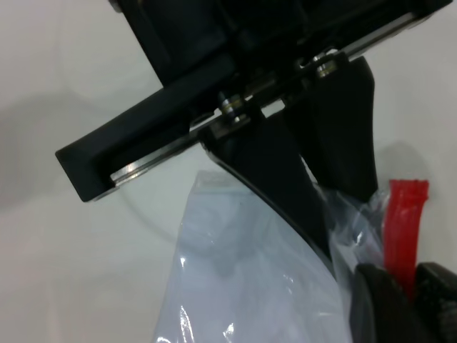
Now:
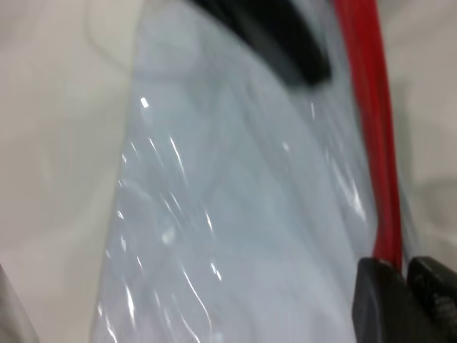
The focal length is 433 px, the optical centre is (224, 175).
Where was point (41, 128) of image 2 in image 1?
[63, 303]
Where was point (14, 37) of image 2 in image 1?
[59, 211]
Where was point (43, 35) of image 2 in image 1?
[87, 214]
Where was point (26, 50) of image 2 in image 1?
[67, 224]
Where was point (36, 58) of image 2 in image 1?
[75, 234]
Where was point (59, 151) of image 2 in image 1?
[76, 330]
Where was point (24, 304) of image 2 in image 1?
out of view
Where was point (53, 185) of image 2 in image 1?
out of view
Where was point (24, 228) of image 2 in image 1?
out of view
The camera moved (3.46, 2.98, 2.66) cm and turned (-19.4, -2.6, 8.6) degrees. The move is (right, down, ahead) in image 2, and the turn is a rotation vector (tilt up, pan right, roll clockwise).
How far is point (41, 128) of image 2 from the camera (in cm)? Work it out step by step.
Match in image 1: (63, 303)
Lens distortion: small
Corrected for the turn = (63, 303) rotated by (19.4, 2.6, -8.6) degrees = (101, 172)
Disparity in x = 101 - 41 = 60 px
Pixels from centre = 101 - 224 = -123 px
Depth = (focal length × move right - pixels from centre × move ahead) / disparity = (433 × 3.46 - (-123) × 2.66) / 60 = (1498.18 - (-327.18)) / 60 = 1825.36 / 60 = 30.4 cm
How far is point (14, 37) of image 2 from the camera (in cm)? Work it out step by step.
Match in image 1: (59, 211)
Lens distortion: small
Corrected for the turn = (59, 211) rotated by (19.4, 2.6, -8.6) degrees = (74, 86)
Disparity in x = 74 - 14 = 60 px
Pixels from centre = 74 - 224 = -150 px
Depth = (focal length × move right - pixels from centre × move ahead) / disparity = (433 × 3.46 - (-150) × 2.66) / 60 = (1498.18 - (-399)) / 60 = 1897.18 / 60 = 31.6 cm
